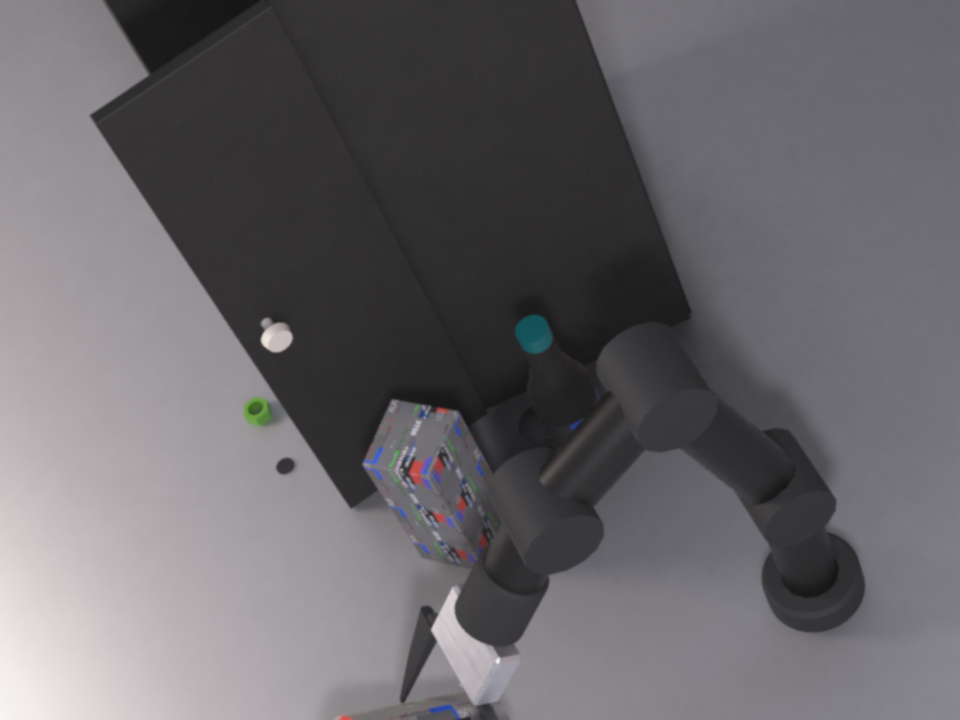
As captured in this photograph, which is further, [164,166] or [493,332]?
[493,332]

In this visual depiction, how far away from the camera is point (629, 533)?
6.936ft

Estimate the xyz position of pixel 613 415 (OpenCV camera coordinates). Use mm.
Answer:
(102, 42, 1699)

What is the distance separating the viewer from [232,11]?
2.185m

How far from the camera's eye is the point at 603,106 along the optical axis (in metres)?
1.970

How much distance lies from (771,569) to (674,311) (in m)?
0.323

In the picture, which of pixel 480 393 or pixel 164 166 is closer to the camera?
pixel 164 166

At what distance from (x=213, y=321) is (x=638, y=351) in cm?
83.0

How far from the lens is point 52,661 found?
7.299ft

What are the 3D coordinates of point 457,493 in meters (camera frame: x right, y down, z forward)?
(-0.021, 0.123, 2.053)

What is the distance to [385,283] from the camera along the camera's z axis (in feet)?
6.678

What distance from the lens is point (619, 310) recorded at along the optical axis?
7.184 ft

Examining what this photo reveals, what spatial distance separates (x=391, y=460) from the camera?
6.619ft

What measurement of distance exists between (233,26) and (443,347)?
47.7 cm

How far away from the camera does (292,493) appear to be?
2.255 m

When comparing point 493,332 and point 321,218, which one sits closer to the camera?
point 321,218

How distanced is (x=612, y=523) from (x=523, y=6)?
53.3 cm
